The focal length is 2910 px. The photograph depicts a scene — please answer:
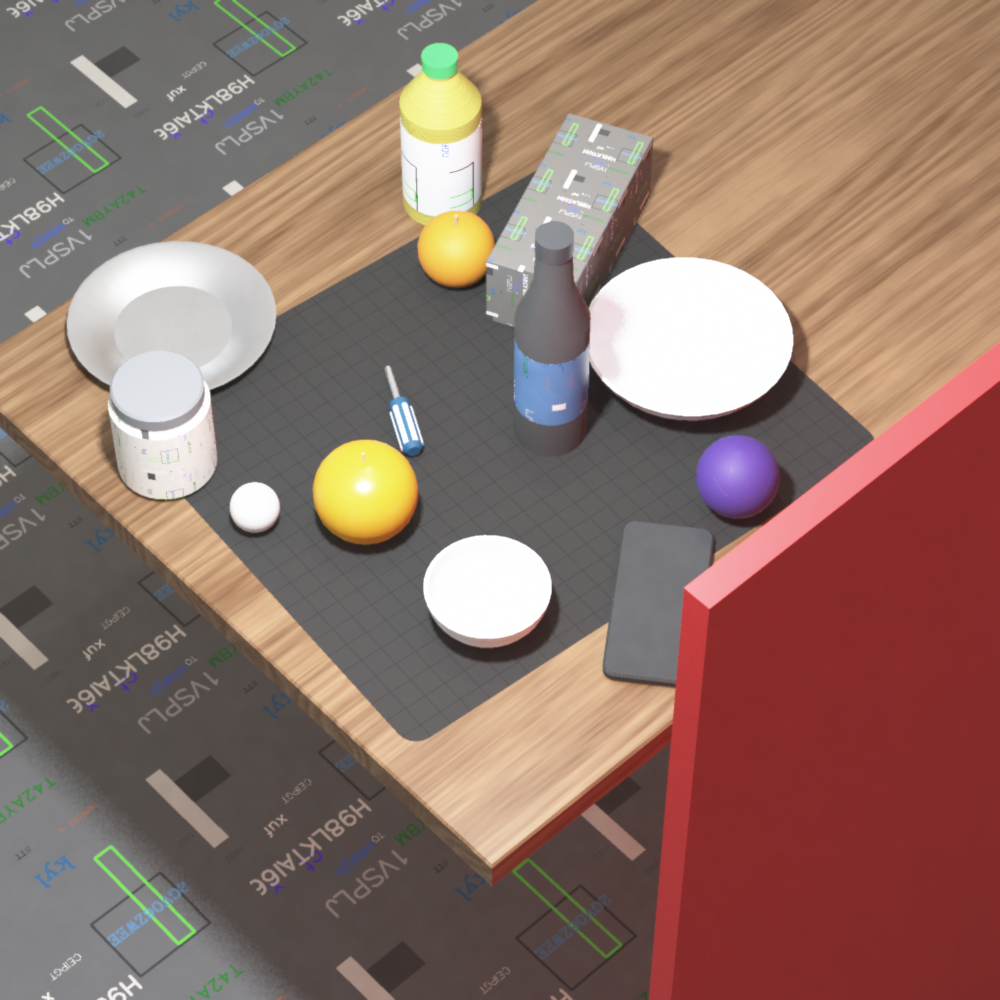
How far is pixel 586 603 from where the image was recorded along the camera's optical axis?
2.29 meters

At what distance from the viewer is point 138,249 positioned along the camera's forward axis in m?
2.50

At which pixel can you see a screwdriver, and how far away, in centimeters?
(403,419), 238.1 centimeters

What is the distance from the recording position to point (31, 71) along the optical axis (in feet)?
11.91

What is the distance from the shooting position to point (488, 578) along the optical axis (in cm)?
229.3

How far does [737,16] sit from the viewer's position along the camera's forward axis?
270.5cm

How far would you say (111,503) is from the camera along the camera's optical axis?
235.0 centimetres

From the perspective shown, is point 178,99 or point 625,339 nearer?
point 625,339

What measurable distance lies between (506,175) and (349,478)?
1.402 ft

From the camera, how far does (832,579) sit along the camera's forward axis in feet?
5.71

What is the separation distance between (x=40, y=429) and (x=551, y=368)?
1.425 feet

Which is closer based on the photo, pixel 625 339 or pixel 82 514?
pixel 625 339

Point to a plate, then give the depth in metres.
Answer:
(173,310), 2.473 metres

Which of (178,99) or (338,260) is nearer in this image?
(338,260)

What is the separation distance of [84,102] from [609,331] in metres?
1.35

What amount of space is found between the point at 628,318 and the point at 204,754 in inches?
31.72

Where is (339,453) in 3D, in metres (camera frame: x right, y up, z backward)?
(-0.126, 0.037, -2.290)

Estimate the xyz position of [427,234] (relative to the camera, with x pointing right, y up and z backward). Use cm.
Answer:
(-6.1, 22.5, -246.2)

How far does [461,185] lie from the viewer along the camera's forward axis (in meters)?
2.50
